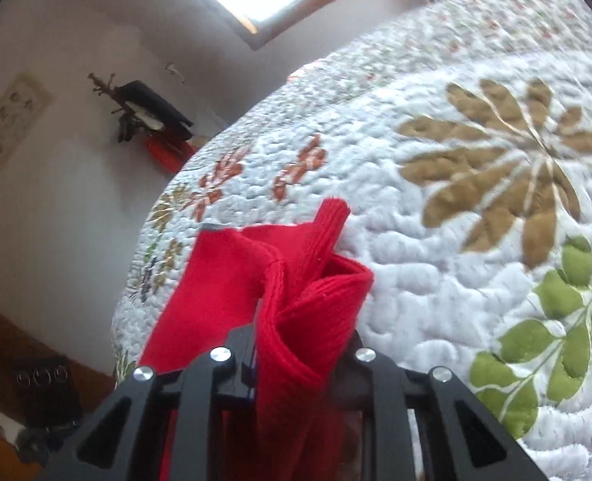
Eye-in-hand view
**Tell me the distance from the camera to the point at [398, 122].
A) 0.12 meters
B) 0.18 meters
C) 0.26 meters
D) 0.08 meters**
B)

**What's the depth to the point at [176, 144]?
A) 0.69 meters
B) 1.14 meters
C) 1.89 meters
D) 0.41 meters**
C)

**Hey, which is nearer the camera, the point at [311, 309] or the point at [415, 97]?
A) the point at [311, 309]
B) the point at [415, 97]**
A)

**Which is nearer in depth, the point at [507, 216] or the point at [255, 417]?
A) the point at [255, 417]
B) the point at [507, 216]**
A)

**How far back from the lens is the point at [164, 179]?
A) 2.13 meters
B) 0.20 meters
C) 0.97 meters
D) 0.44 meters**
A)

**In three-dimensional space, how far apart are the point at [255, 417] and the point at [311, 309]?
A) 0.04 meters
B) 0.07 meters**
A)

